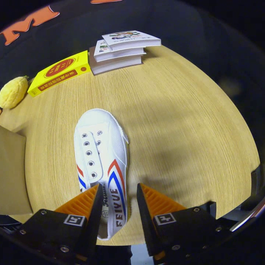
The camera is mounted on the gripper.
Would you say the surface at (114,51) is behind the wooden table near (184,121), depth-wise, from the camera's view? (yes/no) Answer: Yes
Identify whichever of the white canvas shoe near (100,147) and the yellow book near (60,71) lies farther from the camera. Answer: yellow book
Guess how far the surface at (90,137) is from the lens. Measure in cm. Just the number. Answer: 17
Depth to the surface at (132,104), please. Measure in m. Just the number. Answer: 0.24
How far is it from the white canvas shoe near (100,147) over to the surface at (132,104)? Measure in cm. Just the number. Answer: 12
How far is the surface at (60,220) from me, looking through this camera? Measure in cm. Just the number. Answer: 5
